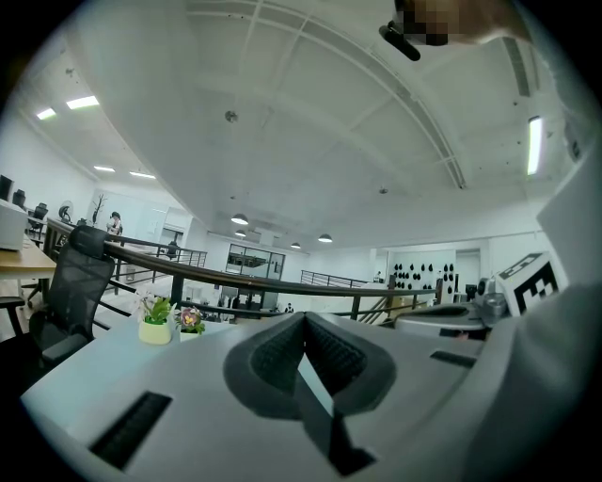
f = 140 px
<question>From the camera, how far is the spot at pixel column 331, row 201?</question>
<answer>Relative to the camera, the spot at pixel column 331, row 201 sits at a depth of 4.39 m.</answer>
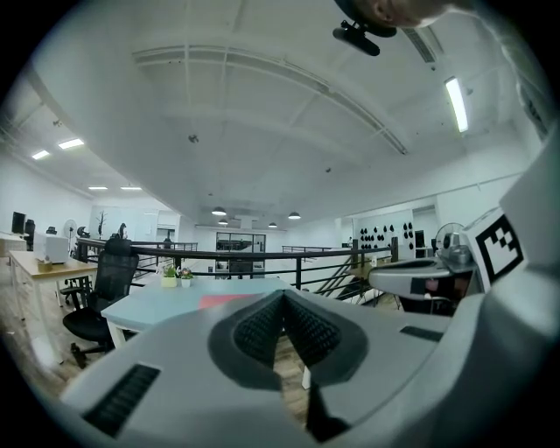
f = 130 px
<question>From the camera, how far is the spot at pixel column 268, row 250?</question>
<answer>Relative to the camera, the spot at pixel column 268, row 250 sits at a depth of 8.25 m.</answer>
